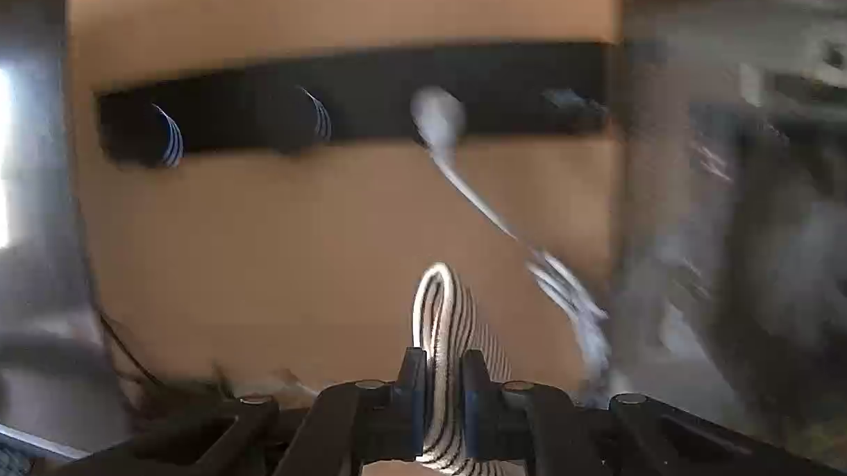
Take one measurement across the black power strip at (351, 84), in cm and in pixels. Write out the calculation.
True size ≈ 7.8 cm
Edge pixels: (349, 50), (356, 143)
Size in the image = sqrt((356 - 349)^2 + (143 - 50)^2) = 93 px
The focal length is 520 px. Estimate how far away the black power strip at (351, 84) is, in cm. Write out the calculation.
Depth = focal length * true size / size in the image = 520 * 7.8 / 93 = 43.6 cm
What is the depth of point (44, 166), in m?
0.272
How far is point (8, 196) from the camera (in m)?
0.282
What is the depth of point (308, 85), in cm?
40.9
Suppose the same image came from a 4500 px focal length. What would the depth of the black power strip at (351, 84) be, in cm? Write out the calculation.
Depth = focal length * true size / size in the image = 4500 * 7.8 / 93 = 377.4 cm
